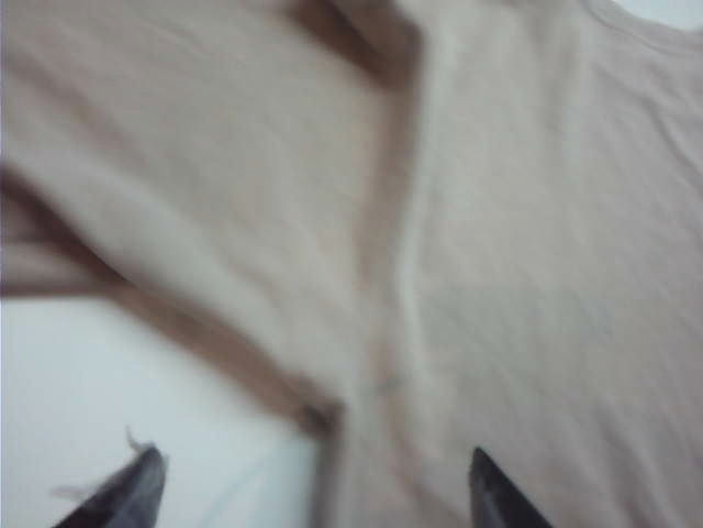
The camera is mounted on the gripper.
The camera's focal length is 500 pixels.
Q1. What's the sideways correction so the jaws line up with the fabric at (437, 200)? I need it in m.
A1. Right by 0.045m.

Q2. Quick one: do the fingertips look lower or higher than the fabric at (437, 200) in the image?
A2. Lower.

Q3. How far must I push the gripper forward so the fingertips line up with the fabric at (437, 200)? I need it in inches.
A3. Around 6.4in.

